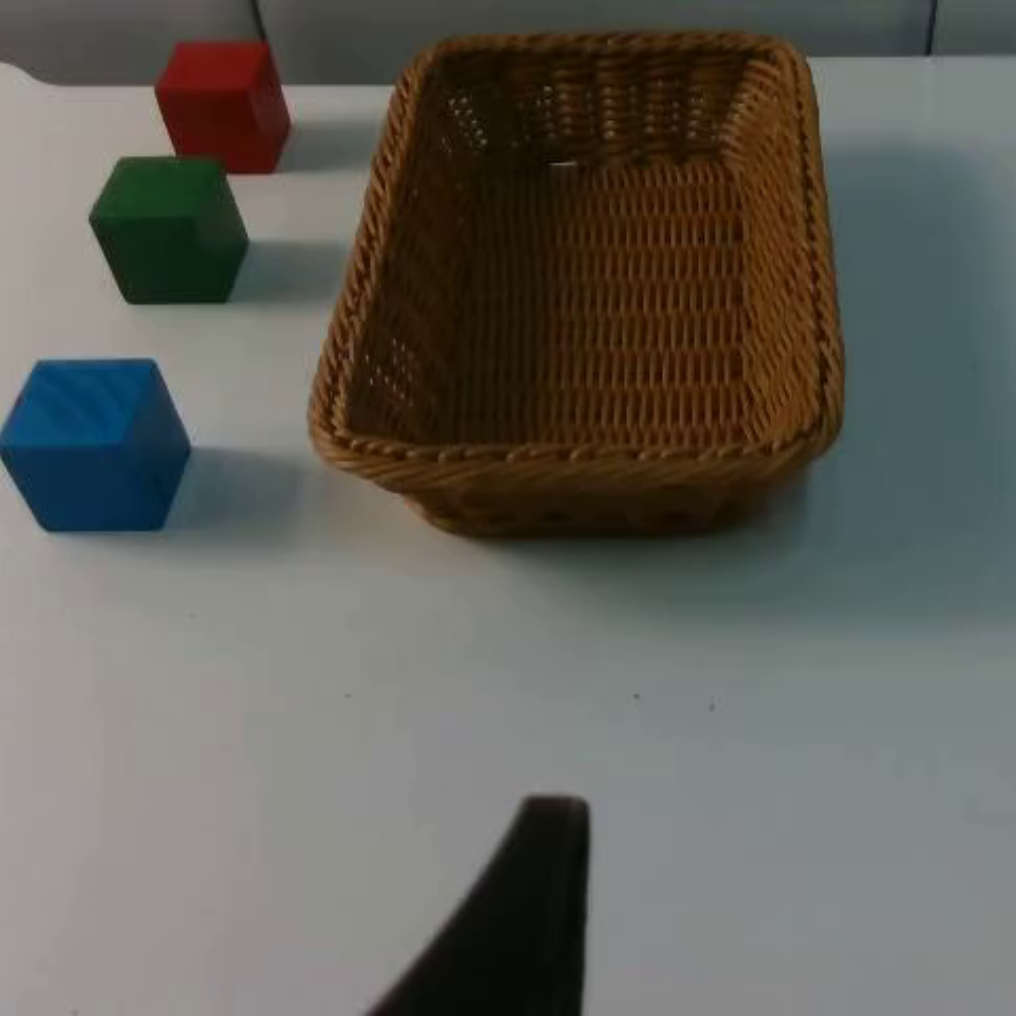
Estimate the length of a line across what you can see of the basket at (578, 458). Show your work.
True span ~ 20.0 cm
Edge pixels: (343, 284), (837, 284)
Apparent span = 837 - 343 = 494 px
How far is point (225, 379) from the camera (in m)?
0.592
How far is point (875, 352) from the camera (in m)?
0.588
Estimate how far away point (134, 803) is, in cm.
44.8
